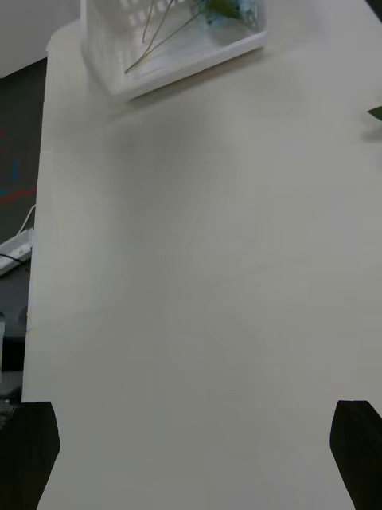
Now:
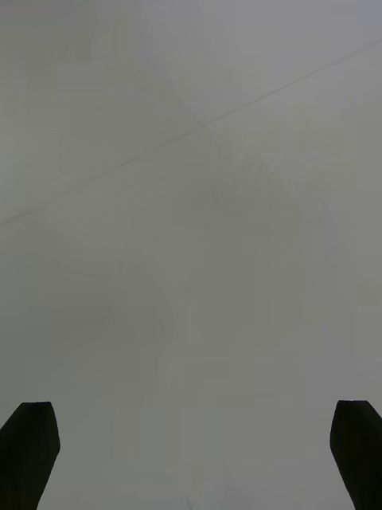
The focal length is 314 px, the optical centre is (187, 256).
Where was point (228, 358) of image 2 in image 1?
[201, 434]
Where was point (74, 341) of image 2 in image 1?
[121, 395]
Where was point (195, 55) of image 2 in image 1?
[233, 225]
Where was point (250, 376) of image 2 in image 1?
[210, 450]
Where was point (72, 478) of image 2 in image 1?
[104, 474]
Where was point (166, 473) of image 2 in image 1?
[152, 490]
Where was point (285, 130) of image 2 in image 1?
[275, 295]
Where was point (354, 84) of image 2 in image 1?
[330, 273]
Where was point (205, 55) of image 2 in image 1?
[239, 226]
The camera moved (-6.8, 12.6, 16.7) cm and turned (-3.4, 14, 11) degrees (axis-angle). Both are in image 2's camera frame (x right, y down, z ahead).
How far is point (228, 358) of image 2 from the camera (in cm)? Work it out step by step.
Match in image 1: (201, 434)
Lens distortion: small
Corrected for the turn = (201, 434) rotated by (3.4, -14, -11) degrees = (156, 413)
Shift in x = 156 - 228 = -72 px
Pixels from centre = 156 - 187 = -31 px
Depth = (focal length * move right - pixels from centre * move ahead) / shift = (314 * (-6.8) - (-31) * 16.7) / (-72) = (-2135.2 - (-517.7)) / (-72) = -1617.5 / (-72) = 22.5 cm
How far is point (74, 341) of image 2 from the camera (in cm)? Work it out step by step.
Match in image 1: (121, 395)
Lens distortion: small
Corrected for the turn = (121, 395) rotated by (3.4, -14, -11) degrees = (67, 401)
Shift in y = 401 - 341 = 60 px
Pixels from centre = 401 - 256 = 145 px
Depth = (focal length * move down - pixels from centre * move ahead) / shift = (314 * 12.6 - 145 * 16.7) / 60 = (3956.4 - 2421.5) / 60 = 1534.9 / 60 = 25.6 cm
